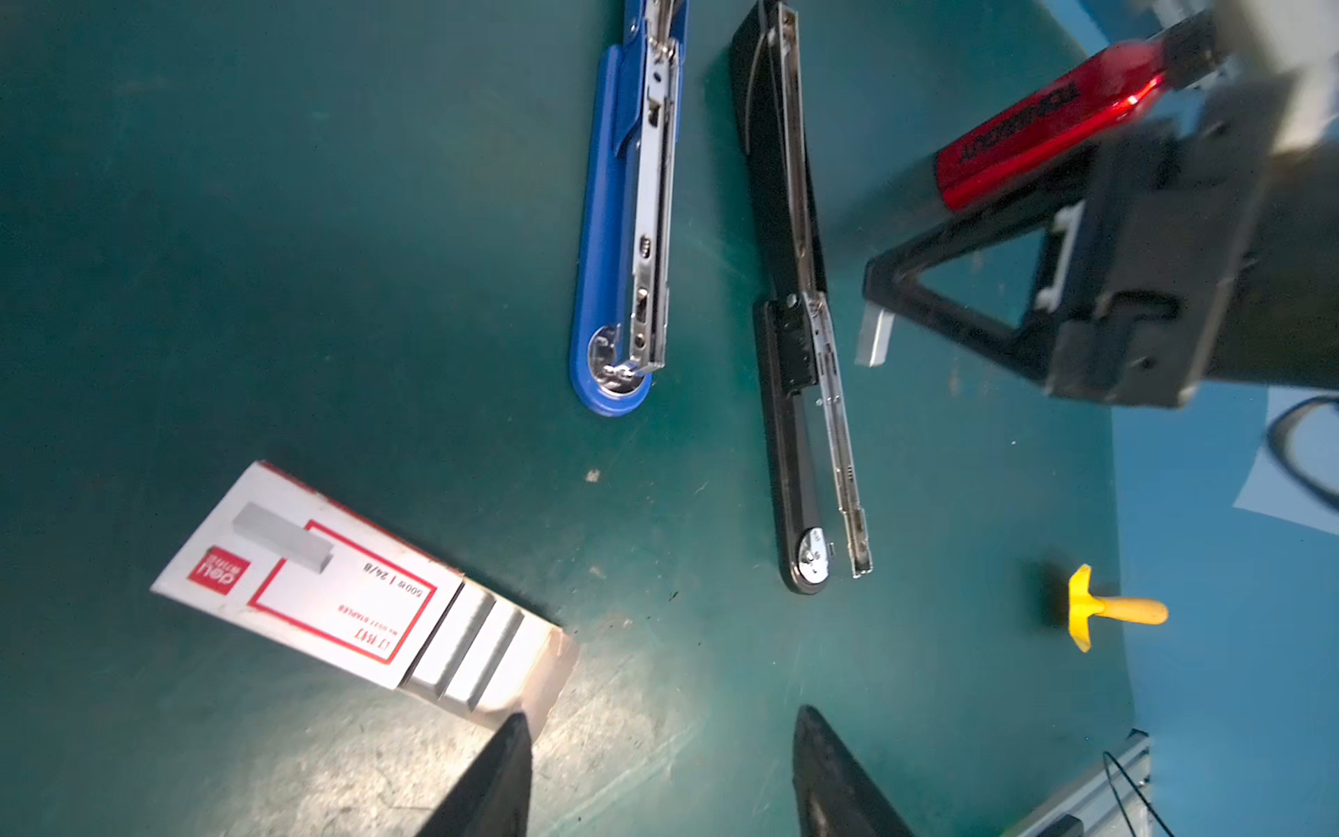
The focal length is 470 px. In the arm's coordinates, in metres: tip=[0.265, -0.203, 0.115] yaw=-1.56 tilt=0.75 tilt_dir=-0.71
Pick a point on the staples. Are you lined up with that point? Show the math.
Staples: at (319, 579)
Where the gripper would land, going straight down: (520, 614)
Error right in the picture: about -0.062 m
Error up in the picture: about 0.019 m
Picture right, in the arm's axes = (cos(yaw), sin(yaw)) = (cos(-1.56), sin(-1.56)) = (0.011, -1.000)
Picture up, in the arm's axes = (-sin(yaw), cos(yaw)) = (1.000, 0.011)
Move = error right * picture right + error up * picture up = -0.062 * (0.011, -1.000) + 0.019 * (1.000, 0.011) = (0.018, 0.062) m
New position = tip + move = (0.265, -0.203) + (0.018, 0.062) = (0.283, -0.141) m
Distance to move = sqrt(0.018^2 + 0.062^2) = 0.065 m
Lined up (within 0.02 m)? 0.065 >= 0.02, so no
